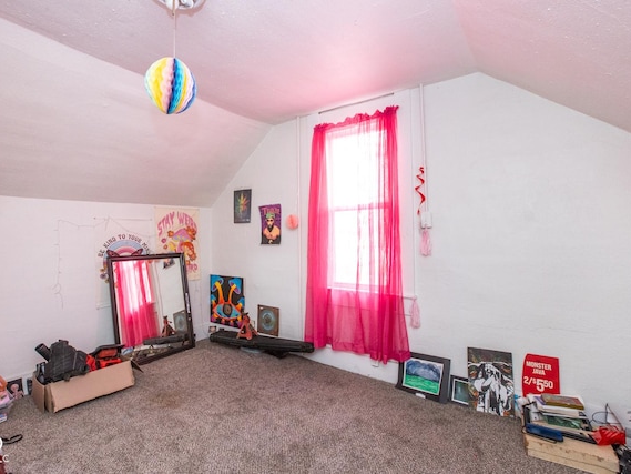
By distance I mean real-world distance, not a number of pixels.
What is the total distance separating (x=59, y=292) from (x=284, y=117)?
2.53m

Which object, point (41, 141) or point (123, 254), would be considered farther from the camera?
point (123, 254)

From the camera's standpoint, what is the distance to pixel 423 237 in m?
2.52

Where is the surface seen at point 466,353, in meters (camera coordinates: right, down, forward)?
(1.09, 0.85, 2.37)

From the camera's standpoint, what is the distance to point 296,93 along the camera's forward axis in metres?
2.53

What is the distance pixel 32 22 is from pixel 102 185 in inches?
55.9

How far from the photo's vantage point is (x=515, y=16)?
1373mm

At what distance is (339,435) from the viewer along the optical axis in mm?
1910

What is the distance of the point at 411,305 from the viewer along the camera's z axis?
2571mm

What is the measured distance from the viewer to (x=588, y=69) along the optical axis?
58.6 inches

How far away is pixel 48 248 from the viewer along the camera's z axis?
8.29 ft

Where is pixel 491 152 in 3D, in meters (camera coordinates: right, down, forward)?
(1.22, -0.59, 2.29)

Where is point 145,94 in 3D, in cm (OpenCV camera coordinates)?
(-122, -102, 222)

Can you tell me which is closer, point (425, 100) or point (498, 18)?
point (498, 18)

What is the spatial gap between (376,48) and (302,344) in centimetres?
243

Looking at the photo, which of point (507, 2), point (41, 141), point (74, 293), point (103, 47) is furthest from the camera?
point (74, 293)

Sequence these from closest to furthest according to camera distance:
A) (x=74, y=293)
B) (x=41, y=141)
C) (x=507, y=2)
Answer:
(x=507, y=2), (x=41, y=141), (x=74, y=293)

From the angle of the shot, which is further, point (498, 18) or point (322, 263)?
point (322, 263)

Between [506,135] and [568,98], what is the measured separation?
38 centimetres

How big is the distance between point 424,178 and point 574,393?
5.50 ft

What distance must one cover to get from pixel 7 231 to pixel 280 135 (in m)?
2.42

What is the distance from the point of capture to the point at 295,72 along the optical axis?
2175mm

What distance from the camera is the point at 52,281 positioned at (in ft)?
8.37
